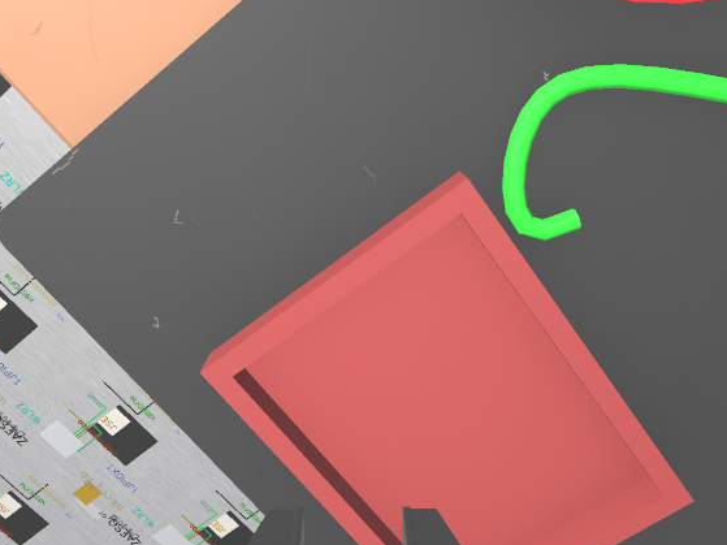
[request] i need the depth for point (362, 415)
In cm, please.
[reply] 21.4
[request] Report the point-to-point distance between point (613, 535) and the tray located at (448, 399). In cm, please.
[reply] 7.7
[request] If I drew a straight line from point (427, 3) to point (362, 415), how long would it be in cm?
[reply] 13.7
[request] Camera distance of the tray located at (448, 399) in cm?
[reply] 21.2
